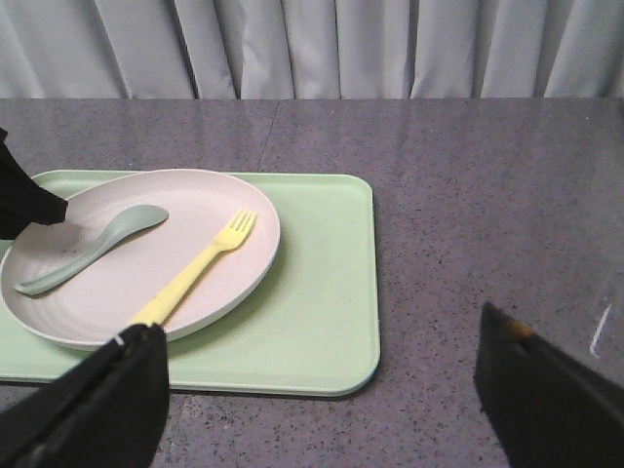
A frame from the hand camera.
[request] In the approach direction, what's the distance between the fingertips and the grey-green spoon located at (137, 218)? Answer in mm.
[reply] ~322 millimetres
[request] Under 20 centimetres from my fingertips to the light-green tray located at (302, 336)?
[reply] no
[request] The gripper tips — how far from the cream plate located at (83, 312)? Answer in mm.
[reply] ~318 millimetres
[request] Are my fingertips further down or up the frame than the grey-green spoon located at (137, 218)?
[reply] down
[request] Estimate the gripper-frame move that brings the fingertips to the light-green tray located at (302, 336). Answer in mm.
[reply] left by 9 millimetres, down by 132 millimetres, forward by 204 millimetres
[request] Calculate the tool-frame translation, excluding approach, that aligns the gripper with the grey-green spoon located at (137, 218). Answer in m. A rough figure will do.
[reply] left by 0.16 metres, down by 0.08 metres
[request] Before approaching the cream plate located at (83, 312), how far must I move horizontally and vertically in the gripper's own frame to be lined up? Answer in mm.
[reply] left by 180 millimetres, down by 127 millimetres
